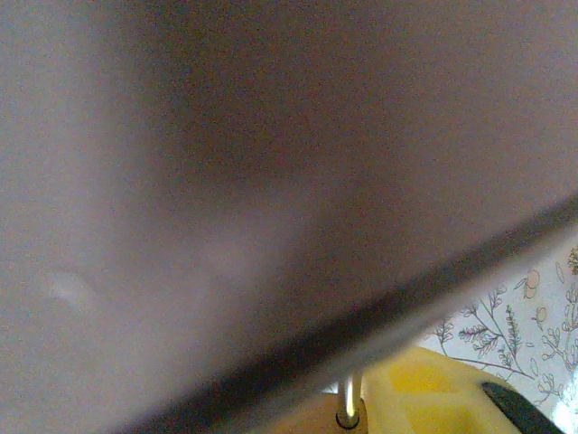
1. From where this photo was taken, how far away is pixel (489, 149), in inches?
approximately 6 inches
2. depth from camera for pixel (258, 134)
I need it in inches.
approximately 4 inches
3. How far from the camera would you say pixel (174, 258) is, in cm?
approximately 10 centimeters
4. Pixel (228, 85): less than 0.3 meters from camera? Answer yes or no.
yes
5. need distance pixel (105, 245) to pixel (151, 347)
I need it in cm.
approximately 3 centimeters
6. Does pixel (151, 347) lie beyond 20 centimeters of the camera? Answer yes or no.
no
